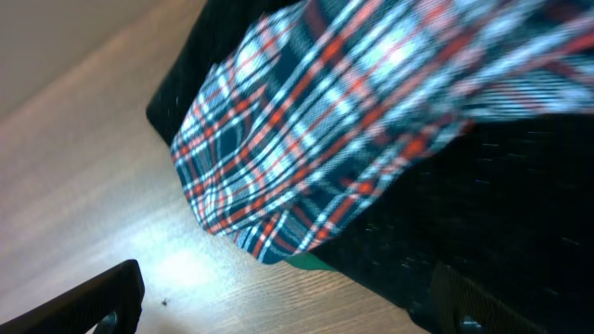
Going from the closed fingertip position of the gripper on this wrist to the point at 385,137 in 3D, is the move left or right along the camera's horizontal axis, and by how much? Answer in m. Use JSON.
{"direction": "right", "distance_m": 0.041}

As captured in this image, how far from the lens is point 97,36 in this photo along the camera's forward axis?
0.371 meters

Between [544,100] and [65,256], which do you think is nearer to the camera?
[544,100]

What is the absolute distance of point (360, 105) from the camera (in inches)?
5.44

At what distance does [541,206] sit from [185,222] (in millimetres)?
307

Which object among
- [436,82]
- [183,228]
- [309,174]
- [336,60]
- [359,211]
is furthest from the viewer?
[183,228]

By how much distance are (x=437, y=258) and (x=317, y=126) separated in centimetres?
9.8

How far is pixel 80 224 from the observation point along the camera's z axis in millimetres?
374

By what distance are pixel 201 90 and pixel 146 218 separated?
0.196 metres

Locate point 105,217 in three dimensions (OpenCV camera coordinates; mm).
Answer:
(-230, 63, 364)

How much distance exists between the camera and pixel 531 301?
0.477 ft

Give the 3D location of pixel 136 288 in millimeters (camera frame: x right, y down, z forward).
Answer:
(-47, 37, 90)

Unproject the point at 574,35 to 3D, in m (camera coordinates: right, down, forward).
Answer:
(0.096, -0.045, 0.102)

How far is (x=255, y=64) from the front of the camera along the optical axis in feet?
0.611

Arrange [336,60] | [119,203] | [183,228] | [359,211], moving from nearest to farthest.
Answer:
[336,60]
[359,211]
[183,228]
[119,203]

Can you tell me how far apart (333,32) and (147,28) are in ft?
1.070

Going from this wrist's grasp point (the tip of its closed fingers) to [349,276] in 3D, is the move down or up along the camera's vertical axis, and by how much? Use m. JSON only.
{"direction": "down", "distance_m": 0.044}

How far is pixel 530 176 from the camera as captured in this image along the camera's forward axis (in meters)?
0.137

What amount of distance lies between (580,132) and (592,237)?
0.155 ft

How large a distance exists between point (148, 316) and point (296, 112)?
1.015ft

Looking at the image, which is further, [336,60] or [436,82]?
[336,60]

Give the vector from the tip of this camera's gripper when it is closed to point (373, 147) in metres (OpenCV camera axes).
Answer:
(0.037, -0.043, 0.045)

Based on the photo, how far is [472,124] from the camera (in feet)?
0.476

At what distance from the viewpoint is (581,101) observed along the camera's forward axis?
0.384ft

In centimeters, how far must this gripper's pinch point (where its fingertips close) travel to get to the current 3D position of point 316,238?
11.2

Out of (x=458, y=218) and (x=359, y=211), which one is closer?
(x=458, y=218)

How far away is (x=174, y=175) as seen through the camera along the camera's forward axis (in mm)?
341
